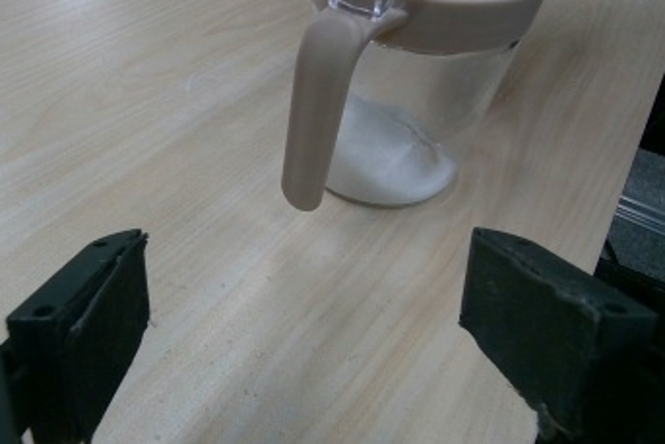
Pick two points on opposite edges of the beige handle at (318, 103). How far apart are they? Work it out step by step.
Physical size: about 6.3 cm
Opposite edges: (281, 184), (360, 16)
Size in pixels = sqrt((360 - 281)^2 + (184 - 16)^2) = 186 px
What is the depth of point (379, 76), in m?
0.146
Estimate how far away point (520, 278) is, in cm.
7.7
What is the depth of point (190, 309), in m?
0.157
